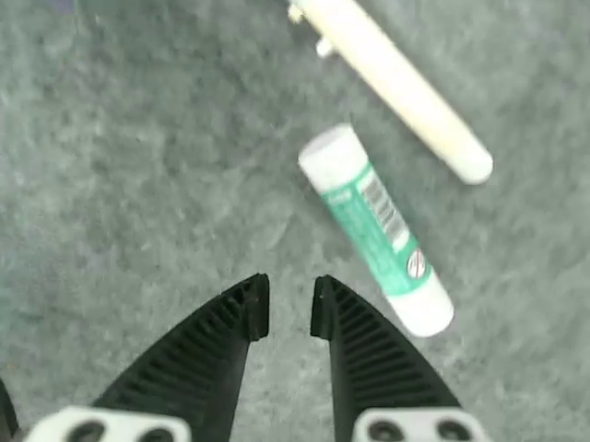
<question>What does the white glue stick near (336, 166) measure across? Answer in centimeters. No need to be exact.</question>
<answer>2 cm</answer>
<question>Can u tell how long the white glue stick near (336, 166) is
Answer in centimeters. No need to be exact.</question>
<answer>8 cm</answer>
<question>From the camera, how far is the white glue stick near (336, 166)? Answer in centimeters. No need to be exact.</question>
<answer>13 cm</answer>
